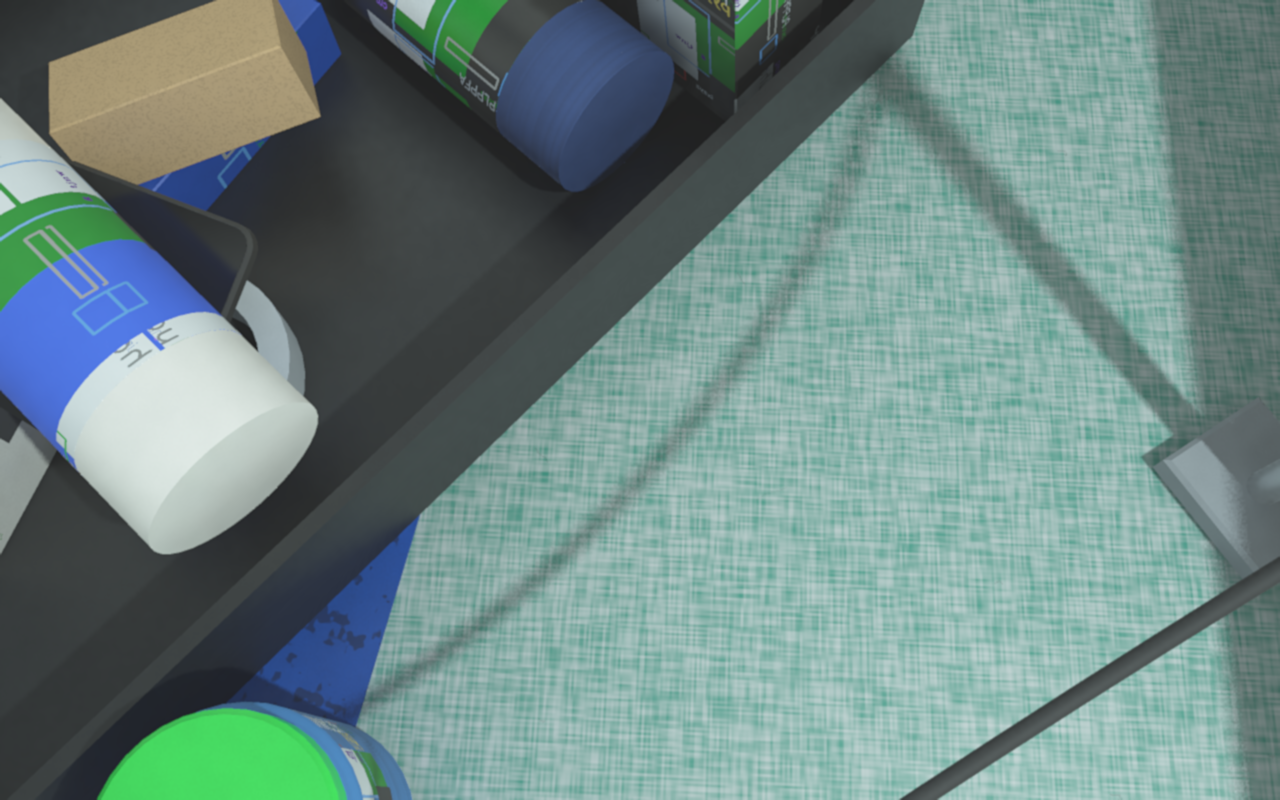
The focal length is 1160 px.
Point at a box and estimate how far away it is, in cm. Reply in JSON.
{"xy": [181, 90], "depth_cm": 48.3}
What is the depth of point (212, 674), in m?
0.449
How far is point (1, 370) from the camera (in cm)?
41.1
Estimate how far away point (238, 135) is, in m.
0.509
